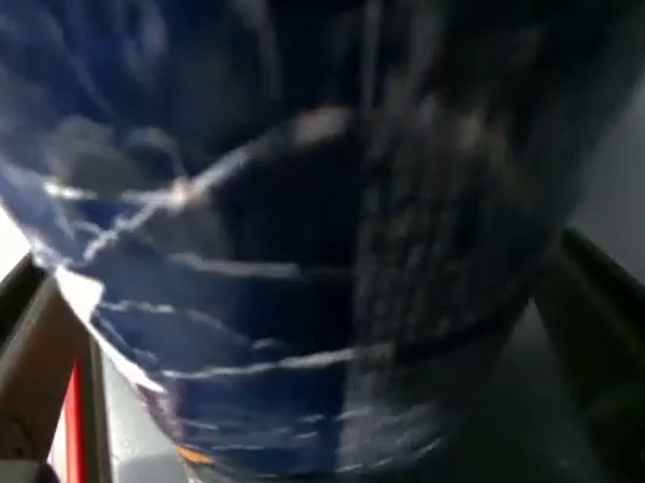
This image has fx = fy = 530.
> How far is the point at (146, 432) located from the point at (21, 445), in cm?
9.9cm
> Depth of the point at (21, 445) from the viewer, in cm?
7.6cm
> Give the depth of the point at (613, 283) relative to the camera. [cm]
9.7cm
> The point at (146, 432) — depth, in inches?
6.6in
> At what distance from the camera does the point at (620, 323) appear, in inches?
3.5in
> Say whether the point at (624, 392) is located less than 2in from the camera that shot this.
nope
